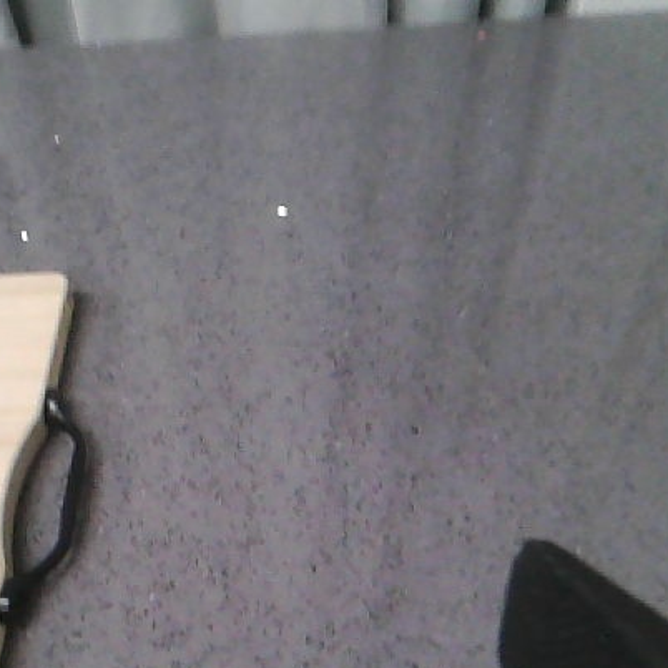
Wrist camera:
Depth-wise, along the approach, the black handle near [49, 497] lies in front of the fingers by 21 cm.
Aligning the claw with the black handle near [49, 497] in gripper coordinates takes 8 cm to the left and 10 cm down.
